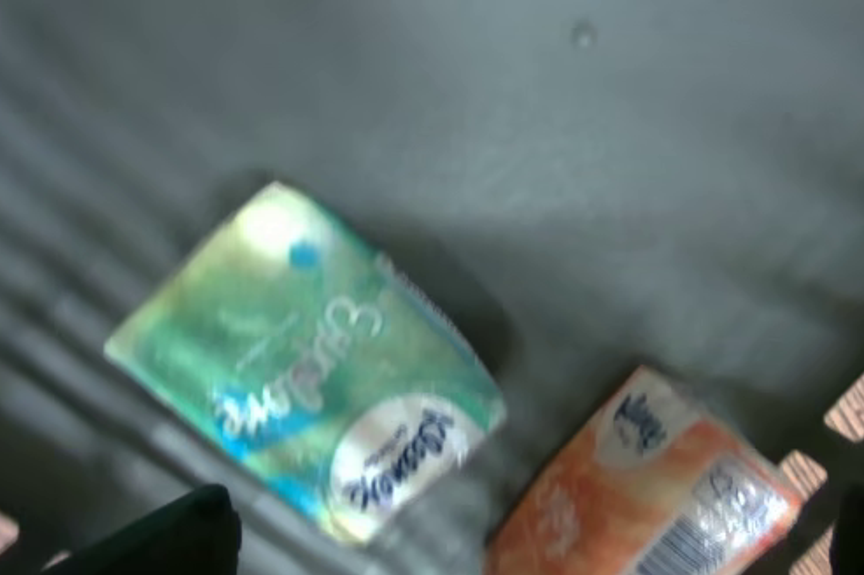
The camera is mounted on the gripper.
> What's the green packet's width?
72 mm
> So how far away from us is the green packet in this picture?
126 mm
